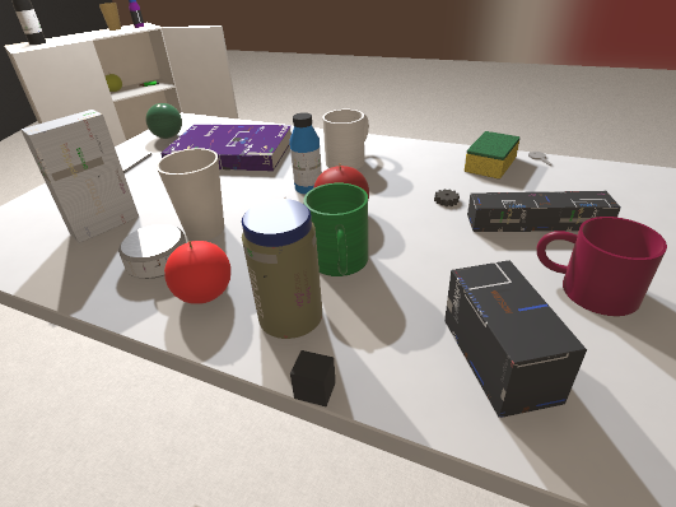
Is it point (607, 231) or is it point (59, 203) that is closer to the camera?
point (607, 231)

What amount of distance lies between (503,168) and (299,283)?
0.468 metres

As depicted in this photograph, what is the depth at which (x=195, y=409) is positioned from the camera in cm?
146.6

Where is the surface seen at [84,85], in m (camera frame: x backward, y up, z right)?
(-1.729, 0.658, -0.998)

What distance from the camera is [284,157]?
866mm

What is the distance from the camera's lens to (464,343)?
45.4cm

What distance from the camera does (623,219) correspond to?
0.507 m

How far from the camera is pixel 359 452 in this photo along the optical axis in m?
1.328

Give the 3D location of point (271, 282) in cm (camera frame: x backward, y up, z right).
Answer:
(-43.4, -2.8, -6.4)

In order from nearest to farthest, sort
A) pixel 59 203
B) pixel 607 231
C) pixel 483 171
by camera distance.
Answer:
pixel 607 231 < pixel 59 203 < pixel 483 171

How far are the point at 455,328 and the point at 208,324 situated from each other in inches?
10.74

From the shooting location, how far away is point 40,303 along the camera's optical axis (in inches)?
21.75

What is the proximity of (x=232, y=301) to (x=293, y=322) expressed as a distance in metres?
0.110

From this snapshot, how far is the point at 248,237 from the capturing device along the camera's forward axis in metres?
0.418

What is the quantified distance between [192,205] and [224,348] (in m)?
0.221

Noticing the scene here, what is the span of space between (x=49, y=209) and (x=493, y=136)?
0.774 m

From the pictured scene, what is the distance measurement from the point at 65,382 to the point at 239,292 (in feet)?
4.540

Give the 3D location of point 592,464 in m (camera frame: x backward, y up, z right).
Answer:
(-0.368, -0.168, 0.203)

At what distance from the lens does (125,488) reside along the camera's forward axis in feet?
4.164

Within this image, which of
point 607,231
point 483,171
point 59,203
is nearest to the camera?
point 607,231

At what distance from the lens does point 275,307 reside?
17.90 inches
